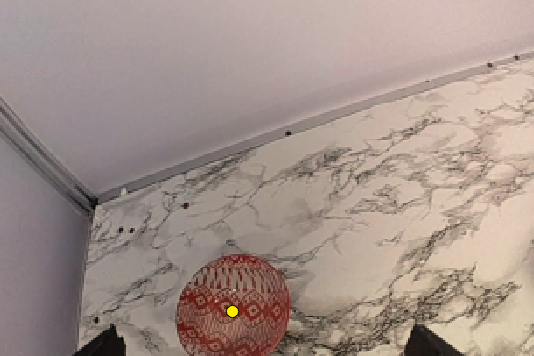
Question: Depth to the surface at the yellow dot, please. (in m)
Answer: 0.345

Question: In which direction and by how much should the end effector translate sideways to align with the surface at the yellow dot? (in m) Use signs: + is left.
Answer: 0.033

